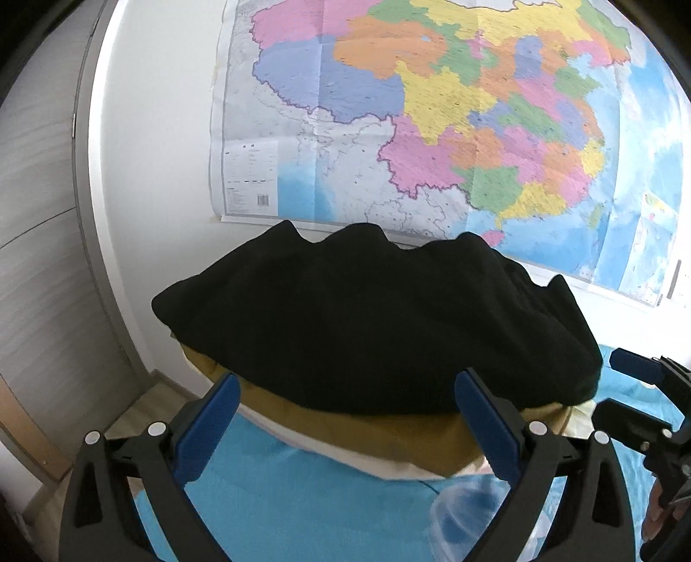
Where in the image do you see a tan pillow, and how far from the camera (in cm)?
(380, 437), 17.8 cm

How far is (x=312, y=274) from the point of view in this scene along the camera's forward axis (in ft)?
0.790

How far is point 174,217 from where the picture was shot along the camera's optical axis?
56.3 centimetres

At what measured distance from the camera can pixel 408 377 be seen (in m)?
0.167

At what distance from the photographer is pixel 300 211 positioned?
17.39 inches

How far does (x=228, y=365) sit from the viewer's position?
22.0cm

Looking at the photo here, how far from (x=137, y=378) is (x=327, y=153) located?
50.57 inches

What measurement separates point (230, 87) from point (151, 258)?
57.6 cm

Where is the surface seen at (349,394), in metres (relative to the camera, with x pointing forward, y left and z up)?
(0.180, -0.004, -0.068)

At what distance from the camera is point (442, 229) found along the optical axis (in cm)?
37.3

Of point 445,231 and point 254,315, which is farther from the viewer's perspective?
point 445,231

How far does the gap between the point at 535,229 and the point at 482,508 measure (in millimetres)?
369

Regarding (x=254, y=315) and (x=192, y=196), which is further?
(x=192, y=196)

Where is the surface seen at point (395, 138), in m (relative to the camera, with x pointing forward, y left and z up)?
(0.333, -0.075, 0.230)

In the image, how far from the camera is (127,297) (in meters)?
0.879

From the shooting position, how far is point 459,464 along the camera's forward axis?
16.1 cm

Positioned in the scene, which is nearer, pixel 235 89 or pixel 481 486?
pixel 481 486

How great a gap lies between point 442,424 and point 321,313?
0.125m
